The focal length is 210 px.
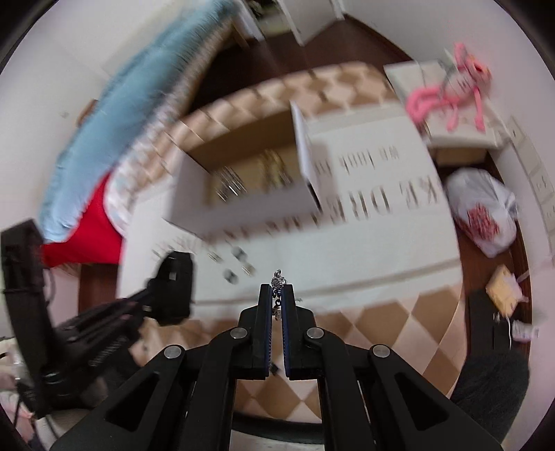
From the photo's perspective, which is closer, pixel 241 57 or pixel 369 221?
pixel 369 221

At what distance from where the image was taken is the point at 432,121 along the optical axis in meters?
0.46

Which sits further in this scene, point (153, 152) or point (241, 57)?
point (241, 57)

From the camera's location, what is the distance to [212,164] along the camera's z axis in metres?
0.33

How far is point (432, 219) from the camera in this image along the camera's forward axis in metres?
0.20

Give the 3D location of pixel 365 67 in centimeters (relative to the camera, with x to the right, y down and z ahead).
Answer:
(17.8, -33.6, 30.1)

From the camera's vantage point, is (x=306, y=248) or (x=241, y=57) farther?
(x=241, y=57)

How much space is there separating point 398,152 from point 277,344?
0.28m

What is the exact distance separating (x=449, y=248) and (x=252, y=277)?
0.777ft

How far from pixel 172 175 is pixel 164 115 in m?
0.37

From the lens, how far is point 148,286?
172 millimetres

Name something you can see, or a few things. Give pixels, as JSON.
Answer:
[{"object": "small white cabinet", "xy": [461, 135]}, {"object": "pink plush toy", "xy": [447, 93]}, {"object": "yellow packet", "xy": [501, 288]}, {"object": "white plastic bag", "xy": [486, 215]}]

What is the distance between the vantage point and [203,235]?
0.30 metres

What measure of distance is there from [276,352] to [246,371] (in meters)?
0.17

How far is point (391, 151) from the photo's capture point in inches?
9.34

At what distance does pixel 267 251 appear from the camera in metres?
0.26

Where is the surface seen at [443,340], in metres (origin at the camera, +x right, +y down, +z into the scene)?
(0.176, 0.110, 0.152)

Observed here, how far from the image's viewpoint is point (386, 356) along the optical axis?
6.1cm
